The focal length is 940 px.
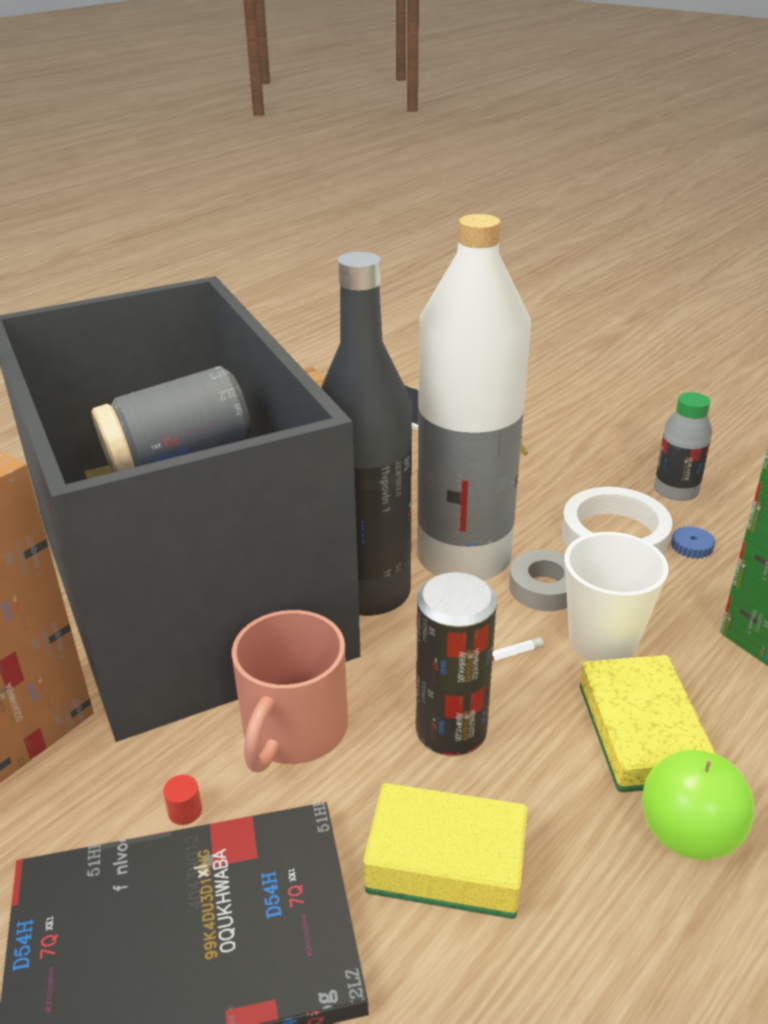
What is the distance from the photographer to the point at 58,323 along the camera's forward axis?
0.812 metres

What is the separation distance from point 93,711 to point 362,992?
1.007ft

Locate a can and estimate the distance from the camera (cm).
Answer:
(454, 662), 62.6 cm

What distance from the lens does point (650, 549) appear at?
74.8 centimetres

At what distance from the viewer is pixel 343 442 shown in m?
0.649

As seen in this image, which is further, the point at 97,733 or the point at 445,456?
the point at 445,456

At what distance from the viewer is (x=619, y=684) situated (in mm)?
703

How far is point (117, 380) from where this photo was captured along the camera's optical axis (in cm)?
86.3

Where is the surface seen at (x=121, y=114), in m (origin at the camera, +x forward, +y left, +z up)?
(2.352, 0.653, 0.989)

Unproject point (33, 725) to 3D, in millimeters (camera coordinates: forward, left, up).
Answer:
(675, 250, -152)

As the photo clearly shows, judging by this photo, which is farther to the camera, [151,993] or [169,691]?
[169,691]

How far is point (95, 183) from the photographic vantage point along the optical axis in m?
1.869

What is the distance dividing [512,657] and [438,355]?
0.250 metres

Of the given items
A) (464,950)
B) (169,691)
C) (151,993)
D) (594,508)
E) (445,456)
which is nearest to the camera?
(151,993)

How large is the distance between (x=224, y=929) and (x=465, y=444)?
39.8cm

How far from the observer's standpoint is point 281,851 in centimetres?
60.3

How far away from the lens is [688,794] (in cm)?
58.4

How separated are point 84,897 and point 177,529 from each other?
0.234m
